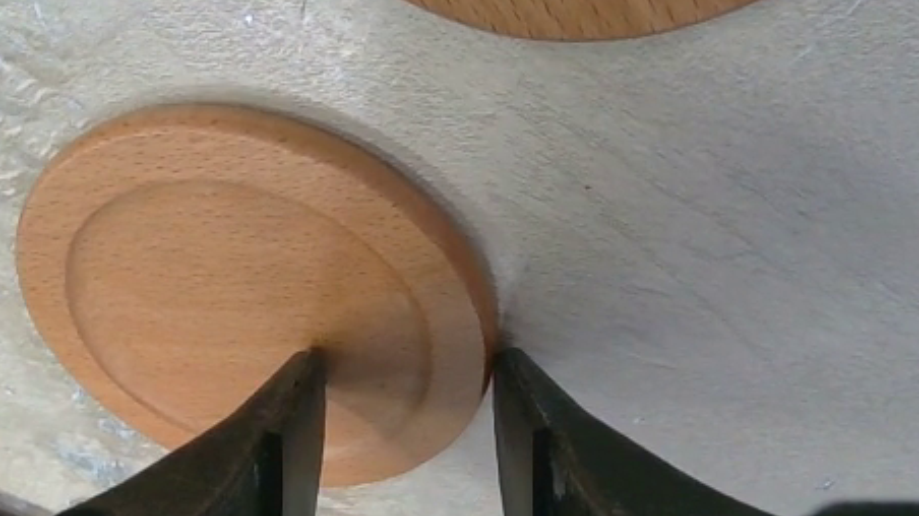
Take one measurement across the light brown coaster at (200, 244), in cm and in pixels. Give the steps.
Actual size ≈ 8.7 cm
Edge pixels: (18, 231), (490, 346)
Size in the image = √((490 − 18)² + (346 − 231)²) = 486 px
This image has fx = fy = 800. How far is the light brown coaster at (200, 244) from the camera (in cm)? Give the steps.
Depth = focal length × actual size / size in the image = 800 × 8.7 / 486 = 14.3 cm
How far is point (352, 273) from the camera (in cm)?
13.3
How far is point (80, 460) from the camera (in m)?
0.20
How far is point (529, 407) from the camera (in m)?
0.11
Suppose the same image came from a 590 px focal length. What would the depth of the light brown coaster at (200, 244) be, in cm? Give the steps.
Depth = focal length × actual size / size in the image = 590 × 8.7 / 486 = 10.6 cm
